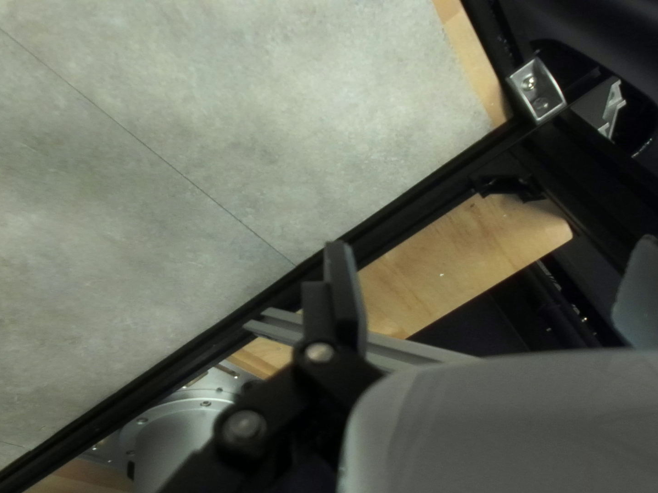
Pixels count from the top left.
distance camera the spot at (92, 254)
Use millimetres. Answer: Approximately 299 millimetres.
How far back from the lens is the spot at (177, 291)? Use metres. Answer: Roughly 0.336 metres from the viewpoint.
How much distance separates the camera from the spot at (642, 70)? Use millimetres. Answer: I'd say 606 millimetres.
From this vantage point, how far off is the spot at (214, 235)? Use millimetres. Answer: About 311 millimetres.
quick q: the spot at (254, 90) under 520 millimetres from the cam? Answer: Yes
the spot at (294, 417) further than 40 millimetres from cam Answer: Yes
